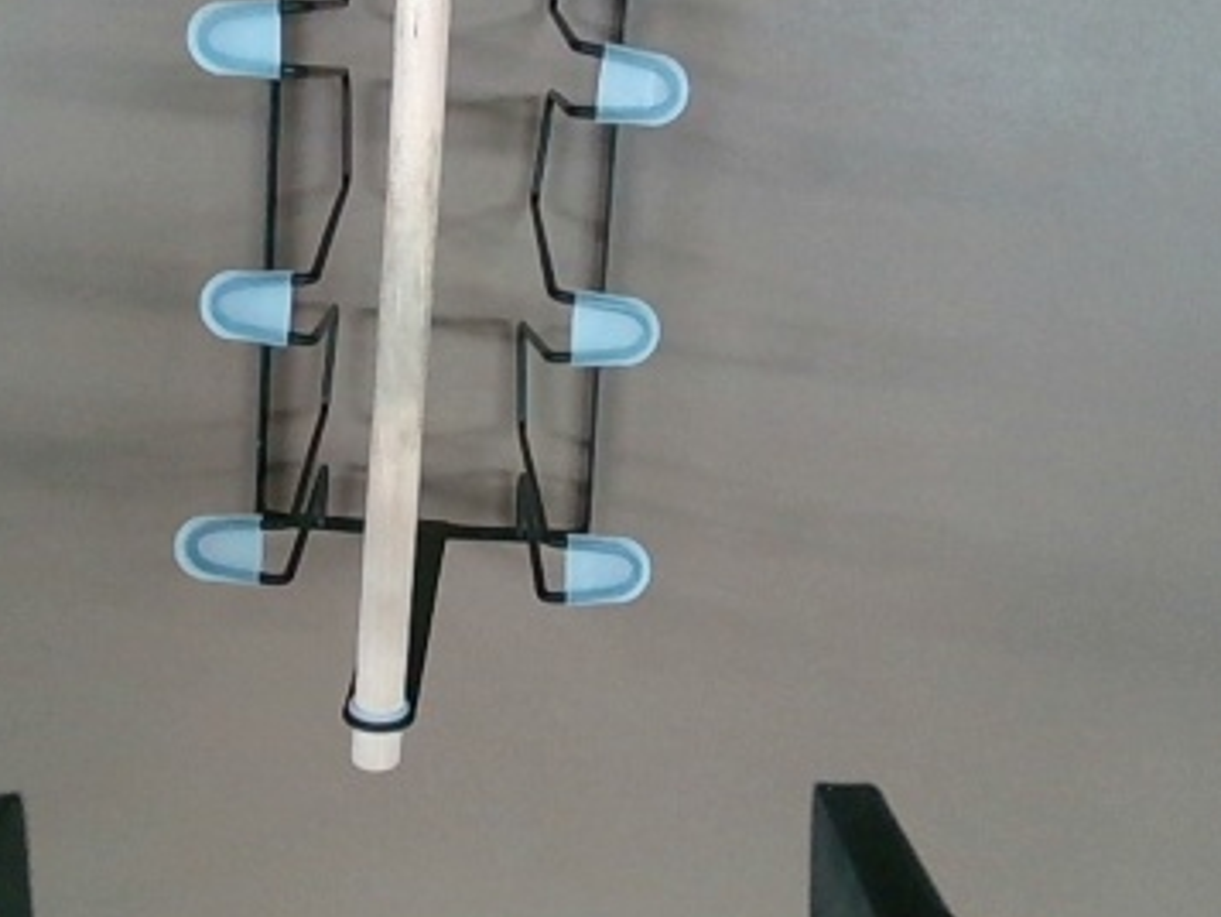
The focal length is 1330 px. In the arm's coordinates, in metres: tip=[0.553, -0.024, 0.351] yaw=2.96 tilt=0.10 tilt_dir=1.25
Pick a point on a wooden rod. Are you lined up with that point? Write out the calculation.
Wooden rod: at (405, 278)
Going straight down, the gripper lands at: (496, 300)
Gap right in the picture ≈ -0.018 m
Gap up in the picture ≈ 0.037 m
Picture right, in the arm's axes = (cos(yaw), sin(yaw)) = (cos(2.96), sin(2.96)) = (-0.984, 0.181)
Picture up, in the arm's axes = (-sin(yaw), cos(yaw)) = (-0.181, -0.984)
Move = gap right · picture right + gap up · picture up = -0.018 · (-0.984, 0.181) + 0.037 · (-0.181, -0.984) = (0.011, -0.040) m
New position = tip + move = (0.553, -0.024) + (0.011, -0.040) = (0.564, -0.064) m
Length of the move = √(0.011² + (-0.040)²) = 0.041 m
Lined up (within 0.02 m)? 0.041 ≥ 0.02, so no
